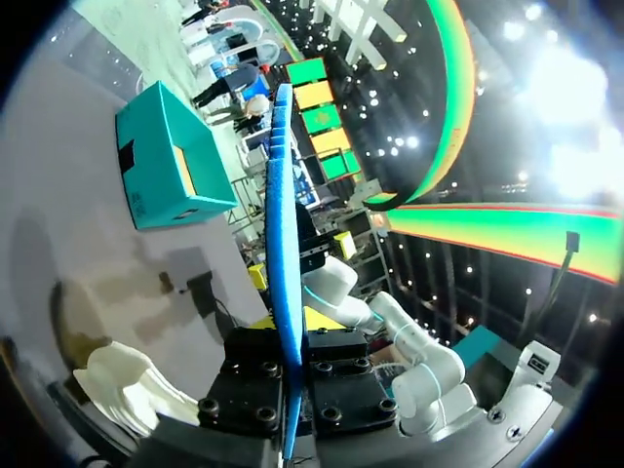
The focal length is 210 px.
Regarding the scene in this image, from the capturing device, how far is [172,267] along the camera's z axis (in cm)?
38.4

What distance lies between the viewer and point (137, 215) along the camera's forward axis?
0.296 meters

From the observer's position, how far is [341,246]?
21.1 cm

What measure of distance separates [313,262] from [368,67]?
6459 millimetres

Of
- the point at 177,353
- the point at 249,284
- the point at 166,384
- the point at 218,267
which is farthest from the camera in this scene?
the point at 249,284

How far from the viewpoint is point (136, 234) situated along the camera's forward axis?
29.8 cm

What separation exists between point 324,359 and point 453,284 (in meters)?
5.942

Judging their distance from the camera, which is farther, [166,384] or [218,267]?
[218,267]

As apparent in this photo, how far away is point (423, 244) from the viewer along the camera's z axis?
5.191m

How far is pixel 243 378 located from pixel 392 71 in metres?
5.907

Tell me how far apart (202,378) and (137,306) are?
0.193 meters

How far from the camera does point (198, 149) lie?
24.43 inches

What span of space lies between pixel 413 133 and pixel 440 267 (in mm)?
3616

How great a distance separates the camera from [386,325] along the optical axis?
0.622m

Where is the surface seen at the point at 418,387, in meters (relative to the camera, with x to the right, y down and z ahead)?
(0.256, 0.348, 0.316)

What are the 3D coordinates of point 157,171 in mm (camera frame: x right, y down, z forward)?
(-267, -113, 290)

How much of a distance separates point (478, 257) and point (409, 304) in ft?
11.414

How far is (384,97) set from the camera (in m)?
4.464

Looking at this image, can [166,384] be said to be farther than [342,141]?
No

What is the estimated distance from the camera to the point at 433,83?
2849mm

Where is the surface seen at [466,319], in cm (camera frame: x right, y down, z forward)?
(438.3, 233.2, 398.5)

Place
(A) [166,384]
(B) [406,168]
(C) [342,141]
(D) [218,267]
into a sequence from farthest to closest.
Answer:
(C) [342,141] → (B) [406,168] → (D) [218,267] → (A) [166,384]

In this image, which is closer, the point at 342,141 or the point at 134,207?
the point at 134,207
